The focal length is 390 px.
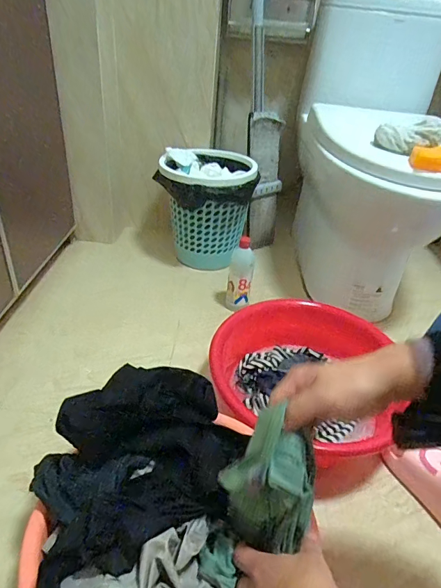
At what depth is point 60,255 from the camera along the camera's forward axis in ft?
3.71

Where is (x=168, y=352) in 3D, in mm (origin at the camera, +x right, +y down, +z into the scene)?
(-117, 131, 881)

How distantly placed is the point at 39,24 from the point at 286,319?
0.87 meters

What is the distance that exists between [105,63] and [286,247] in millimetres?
729

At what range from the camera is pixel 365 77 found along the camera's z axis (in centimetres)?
126.1

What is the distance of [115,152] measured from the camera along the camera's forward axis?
3.728ft

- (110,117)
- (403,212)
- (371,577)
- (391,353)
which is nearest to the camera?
(391,353)

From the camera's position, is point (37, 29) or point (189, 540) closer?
point (189, 540)

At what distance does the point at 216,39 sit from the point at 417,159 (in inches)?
26.47

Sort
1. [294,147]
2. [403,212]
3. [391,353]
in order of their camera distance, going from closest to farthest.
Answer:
[391,353] → [403,212] → [294,147]

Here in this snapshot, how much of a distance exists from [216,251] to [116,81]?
52.0 cm

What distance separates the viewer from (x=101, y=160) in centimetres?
112.8

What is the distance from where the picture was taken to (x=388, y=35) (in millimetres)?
1028

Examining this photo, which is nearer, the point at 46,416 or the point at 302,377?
the point at 302,377

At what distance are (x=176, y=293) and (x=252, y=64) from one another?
0.67 meters

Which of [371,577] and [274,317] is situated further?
[274,317]

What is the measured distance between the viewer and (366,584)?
0.57 meters

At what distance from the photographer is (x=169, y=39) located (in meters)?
1.02

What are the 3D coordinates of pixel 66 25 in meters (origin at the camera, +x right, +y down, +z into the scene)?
(-0.361, -0.629, 0.917)

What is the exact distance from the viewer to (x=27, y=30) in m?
0.88

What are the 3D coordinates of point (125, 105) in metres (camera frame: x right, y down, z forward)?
(-0.263, -0.521, 1.085)

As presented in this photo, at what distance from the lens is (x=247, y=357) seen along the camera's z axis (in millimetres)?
830

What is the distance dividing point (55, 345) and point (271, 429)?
638 millimetres
